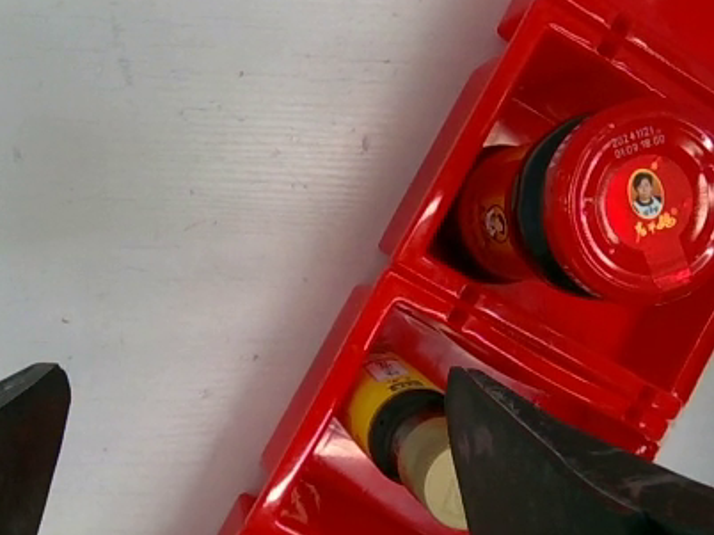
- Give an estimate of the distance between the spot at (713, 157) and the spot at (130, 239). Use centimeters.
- 24.1 cm
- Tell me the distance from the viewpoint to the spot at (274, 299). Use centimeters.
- 34.6 cm
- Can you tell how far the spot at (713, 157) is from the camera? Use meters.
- 0.237 m
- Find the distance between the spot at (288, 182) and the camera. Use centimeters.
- 34.4 cm
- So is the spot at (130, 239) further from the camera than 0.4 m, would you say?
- no
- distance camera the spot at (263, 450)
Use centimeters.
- 34.8 cm
